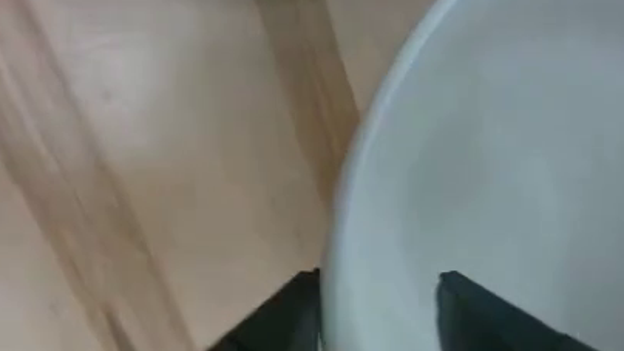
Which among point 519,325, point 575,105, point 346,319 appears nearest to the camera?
point 519,325

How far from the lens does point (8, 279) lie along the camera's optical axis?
0.153 metres

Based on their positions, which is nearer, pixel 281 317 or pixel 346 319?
pixel 281 317

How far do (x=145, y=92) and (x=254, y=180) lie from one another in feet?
0.131

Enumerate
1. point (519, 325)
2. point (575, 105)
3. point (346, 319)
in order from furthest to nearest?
point (575, 105) > point (346, 319) > point (519, 325)

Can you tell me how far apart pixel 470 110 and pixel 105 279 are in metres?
0.120

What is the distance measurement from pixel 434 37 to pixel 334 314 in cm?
5.6

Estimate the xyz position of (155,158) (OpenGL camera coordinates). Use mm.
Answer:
(-46, 5, -153)

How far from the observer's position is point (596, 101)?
0.146 m

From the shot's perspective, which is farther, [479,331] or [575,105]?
[575,105]

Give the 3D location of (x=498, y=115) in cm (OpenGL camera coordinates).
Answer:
(5.4, 1.7, -14.3)

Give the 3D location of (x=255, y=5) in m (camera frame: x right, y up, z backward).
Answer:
(-0.016, 0.048, -0.148)

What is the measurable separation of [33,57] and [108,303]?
0.245ft

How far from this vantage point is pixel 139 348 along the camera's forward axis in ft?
0.530

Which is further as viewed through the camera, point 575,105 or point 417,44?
point 575,105

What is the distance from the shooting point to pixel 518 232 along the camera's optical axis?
153 mm

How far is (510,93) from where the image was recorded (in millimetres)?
141

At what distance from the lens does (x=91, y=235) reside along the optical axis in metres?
0.154

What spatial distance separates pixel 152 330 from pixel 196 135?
0.064m

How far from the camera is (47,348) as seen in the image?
0.518 feet

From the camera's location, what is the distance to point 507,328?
0.074m

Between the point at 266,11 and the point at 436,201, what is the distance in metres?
0.073

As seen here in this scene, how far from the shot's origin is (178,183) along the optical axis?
6.11 inches
